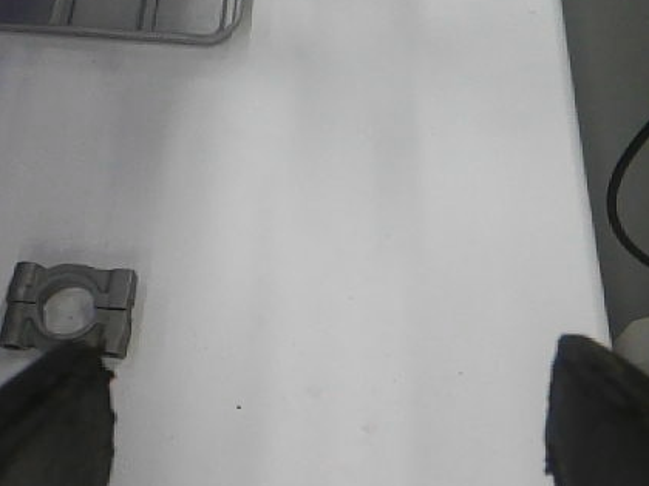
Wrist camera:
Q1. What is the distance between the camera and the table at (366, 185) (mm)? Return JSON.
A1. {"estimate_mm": 375}

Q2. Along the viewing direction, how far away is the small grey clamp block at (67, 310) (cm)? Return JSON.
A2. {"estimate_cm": 33.6}

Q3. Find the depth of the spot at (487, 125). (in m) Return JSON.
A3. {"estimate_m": 0.393}

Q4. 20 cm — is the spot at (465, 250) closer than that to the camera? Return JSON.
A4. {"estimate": false}

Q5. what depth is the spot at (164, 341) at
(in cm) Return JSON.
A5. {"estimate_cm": 33.7}

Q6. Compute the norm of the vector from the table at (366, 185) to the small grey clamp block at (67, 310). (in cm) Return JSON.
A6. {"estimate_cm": 15.2}

